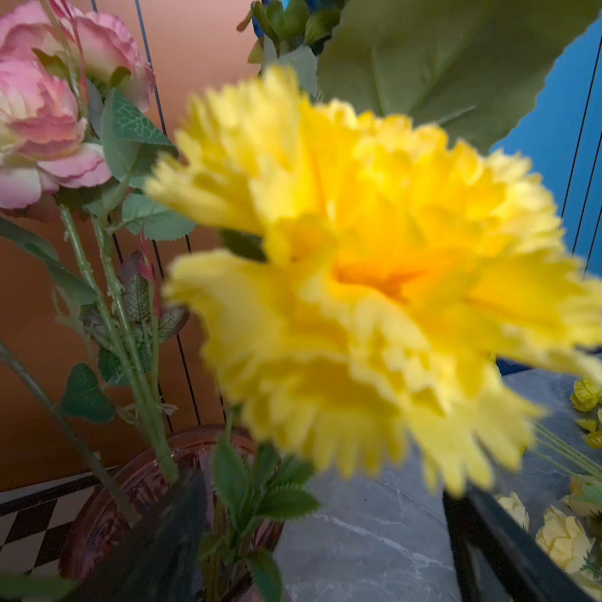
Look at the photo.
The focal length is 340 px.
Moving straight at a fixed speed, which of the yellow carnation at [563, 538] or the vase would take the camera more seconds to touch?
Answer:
the yellow carnation
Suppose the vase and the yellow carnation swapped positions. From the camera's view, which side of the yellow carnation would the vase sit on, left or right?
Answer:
right
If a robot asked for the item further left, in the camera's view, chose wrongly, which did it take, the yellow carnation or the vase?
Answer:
the yellow carnation
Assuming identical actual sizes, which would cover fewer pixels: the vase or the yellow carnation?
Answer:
the yellow carnation
